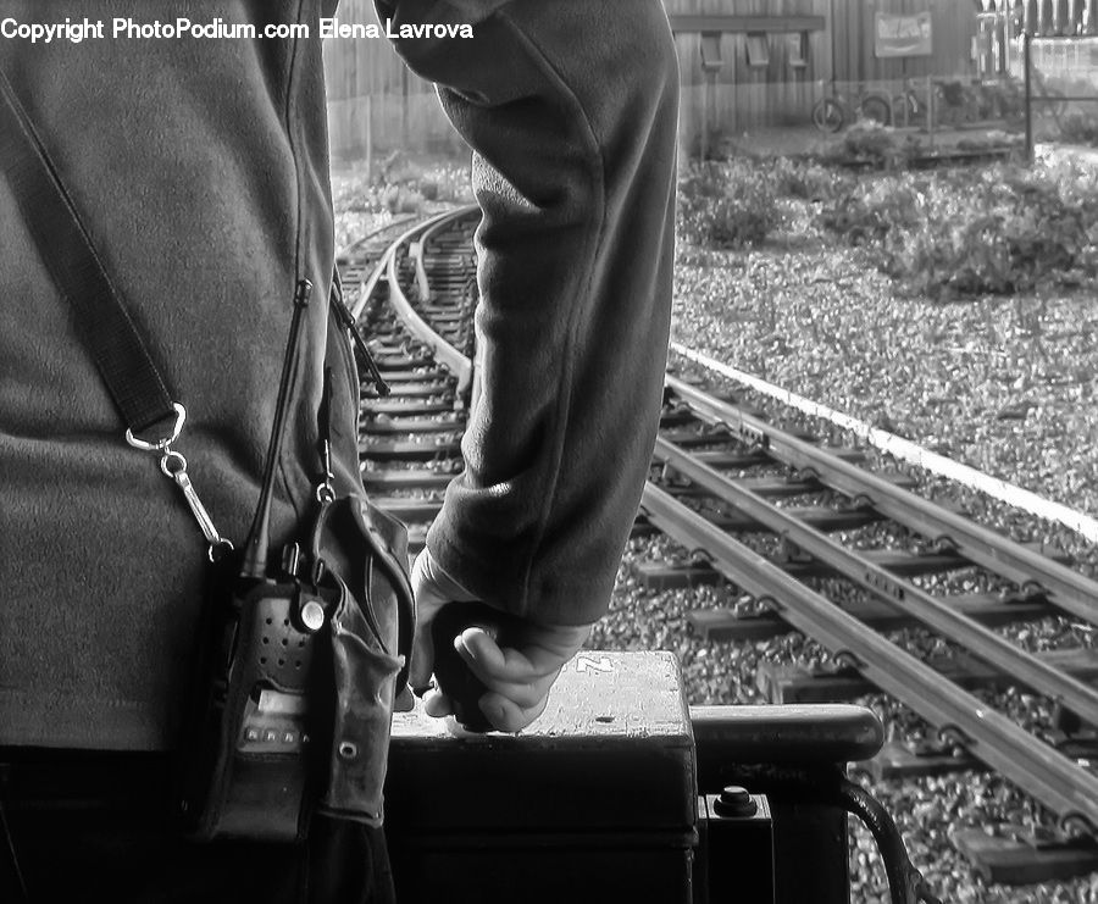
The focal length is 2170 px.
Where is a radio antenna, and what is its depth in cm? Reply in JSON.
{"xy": [275, 445], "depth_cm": 116.2}
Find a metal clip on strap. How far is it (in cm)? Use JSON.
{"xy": [183, 480], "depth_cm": 113.6}
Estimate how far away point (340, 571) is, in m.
1.200
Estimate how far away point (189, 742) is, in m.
1.155
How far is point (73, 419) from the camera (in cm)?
112.8
